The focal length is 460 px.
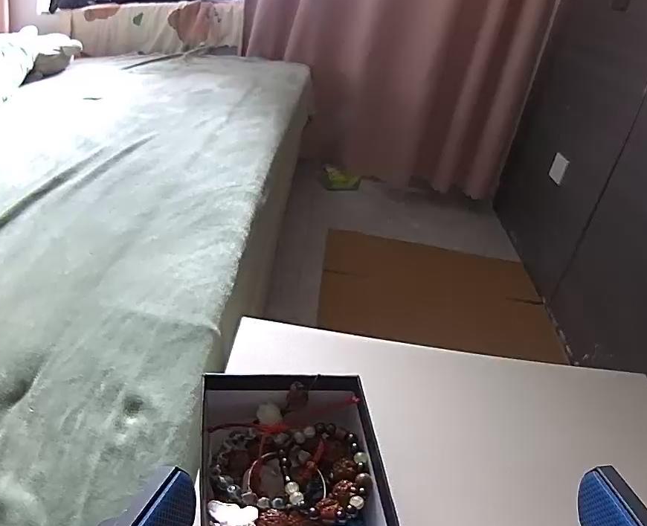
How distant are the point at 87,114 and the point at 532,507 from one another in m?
1.075

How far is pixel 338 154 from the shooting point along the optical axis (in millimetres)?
1720

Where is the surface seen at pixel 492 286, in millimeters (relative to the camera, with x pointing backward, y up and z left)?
(-1332, -63, -514)

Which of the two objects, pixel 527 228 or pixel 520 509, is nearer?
pixel 520 509

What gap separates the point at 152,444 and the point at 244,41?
158.3 centimetres

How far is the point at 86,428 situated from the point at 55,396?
46mm

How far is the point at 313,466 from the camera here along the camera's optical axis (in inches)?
10.43

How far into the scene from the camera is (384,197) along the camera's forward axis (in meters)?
1.739

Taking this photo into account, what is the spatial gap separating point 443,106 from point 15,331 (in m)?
1.531

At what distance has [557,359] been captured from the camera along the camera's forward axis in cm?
108.2

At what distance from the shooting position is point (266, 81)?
4.091ft

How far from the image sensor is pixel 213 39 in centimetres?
155.4

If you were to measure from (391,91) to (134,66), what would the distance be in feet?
2.900

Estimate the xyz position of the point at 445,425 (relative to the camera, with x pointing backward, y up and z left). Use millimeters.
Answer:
(-341, -129, -97)

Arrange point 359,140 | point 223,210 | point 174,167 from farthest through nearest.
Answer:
1. point 359,140
2. point 174,167
3. point 223,210

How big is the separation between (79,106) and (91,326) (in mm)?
823

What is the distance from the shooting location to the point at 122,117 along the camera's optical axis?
2.899ft

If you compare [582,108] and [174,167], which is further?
[582,108]

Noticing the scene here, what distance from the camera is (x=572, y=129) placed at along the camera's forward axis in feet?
4.101

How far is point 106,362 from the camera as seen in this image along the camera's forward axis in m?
0.345

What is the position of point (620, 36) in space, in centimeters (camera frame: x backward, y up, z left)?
(-99.9, 70.1, -80.8)

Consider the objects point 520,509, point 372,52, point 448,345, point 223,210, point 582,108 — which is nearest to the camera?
point 520,509

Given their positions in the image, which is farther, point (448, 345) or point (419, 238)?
point (419, 238)
